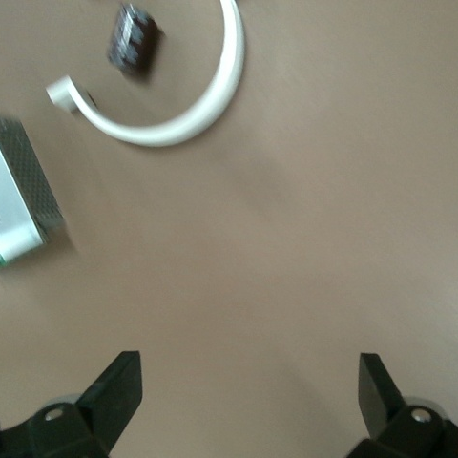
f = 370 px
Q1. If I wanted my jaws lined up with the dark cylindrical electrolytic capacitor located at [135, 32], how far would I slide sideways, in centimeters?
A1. 10.4 cm to the left.

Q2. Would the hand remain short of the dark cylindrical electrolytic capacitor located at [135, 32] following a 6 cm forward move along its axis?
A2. Yes.

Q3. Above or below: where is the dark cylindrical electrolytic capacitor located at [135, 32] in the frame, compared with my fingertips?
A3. Above.

